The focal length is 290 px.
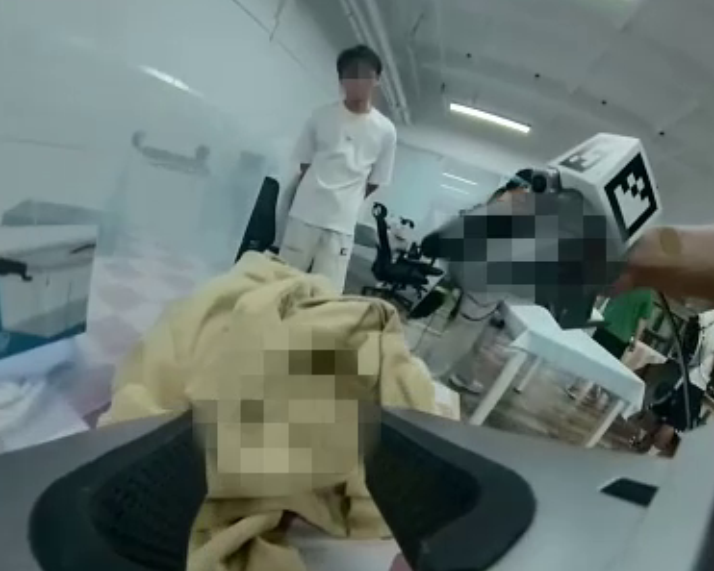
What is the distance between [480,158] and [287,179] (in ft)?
11.844

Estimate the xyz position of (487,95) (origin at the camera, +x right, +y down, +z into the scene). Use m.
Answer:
(2.323, -3.093, 4.315)

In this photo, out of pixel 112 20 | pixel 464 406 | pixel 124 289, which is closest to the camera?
pixel 124 289

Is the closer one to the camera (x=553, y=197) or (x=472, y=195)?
(x=553, y=197)

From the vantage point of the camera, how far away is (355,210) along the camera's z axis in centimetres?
144.3

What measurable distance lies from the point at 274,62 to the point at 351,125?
4.778ft

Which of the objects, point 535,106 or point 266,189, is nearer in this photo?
point 266,189

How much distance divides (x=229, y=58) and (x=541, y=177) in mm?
2230

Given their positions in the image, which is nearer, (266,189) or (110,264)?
(110,264)

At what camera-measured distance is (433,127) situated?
4842 millimetres

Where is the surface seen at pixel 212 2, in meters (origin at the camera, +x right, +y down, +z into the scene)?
(-0.798, -1.805, 1.212)

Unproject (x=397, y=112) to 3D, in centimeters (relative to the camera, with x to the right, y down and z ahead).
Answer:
(77.7, -286.1, 449.8)

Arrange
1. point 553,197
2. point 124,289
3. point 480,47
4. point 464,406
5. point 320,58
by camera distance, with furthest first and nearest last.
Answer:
point 480,47, point 320,58, point 464,406, point 124,289, point 553,197

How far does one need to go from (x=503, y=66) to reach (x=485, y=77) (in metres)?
0.319

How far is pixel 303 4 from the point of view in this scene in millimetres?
1949

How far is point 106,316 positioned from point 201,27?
1.970 meters

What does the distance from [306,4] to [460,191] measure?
12.420 ft

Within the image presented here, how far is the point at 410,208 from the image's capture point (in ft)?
17.033

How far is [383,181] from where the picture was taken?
57.37 inches

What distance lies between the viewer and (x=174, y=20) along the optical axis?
105.6 centimetres

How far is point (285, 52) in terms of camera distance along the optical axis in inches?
81.07

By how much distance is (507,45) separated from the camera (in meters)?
3.117

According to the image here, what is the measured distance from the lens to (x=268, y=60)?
1.922 m
